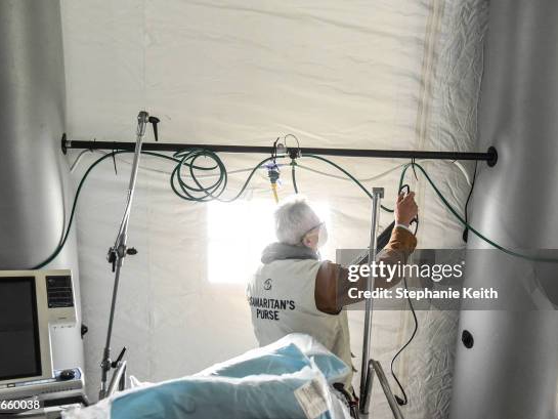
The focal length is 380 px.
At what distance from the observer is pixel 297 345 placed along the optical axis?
103cm

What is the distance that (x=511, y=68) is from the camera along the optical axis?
1.49 metres

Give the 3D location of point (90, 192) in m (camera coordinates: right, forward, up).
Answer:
(-0.85, 1.70, 0.08)

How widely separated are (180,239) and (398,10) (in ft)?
4.66

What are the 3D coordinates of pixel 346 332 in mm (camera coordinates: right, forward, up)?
(248, 1393, -452)

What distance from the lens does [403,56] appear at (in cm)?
171

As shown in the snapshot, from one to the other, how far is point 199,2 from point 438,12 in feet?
3.45

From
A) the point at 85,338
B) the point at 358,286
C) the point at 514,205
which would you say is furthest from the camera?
the point at 85,338

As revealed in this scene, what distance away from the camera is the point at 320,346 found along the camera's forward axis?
1.12 meters

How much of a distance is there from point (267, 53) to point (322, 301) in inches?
42.7

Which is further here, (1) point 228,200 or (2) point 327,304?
(1) point 228,200

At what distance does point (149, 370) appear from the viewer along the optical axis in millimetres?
1844

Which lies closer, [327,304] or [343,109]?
[327,304]

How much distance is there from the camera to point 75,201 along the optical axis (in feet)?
5.39

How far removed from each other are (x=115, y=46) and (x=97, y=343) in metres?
1.35

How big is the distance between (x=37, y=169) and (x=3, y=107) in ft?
0.78

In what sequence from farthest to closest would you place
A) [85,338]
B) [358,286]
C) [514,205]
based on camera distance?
[85,338], [514,205], [358,286]

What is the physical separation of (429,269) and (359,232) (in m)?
0.42

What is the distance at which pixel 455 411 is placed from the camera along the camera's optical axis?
5.93 ft

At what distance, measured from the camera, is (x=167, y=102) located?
1.67 metres

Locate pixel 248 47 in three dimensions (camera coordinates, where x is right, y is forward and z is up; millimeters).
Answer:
(-134, 1657, 706)

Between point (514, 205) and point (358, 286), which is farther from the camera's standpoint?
point (514, 205)

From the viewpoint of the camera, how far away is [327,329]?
132 centimetres
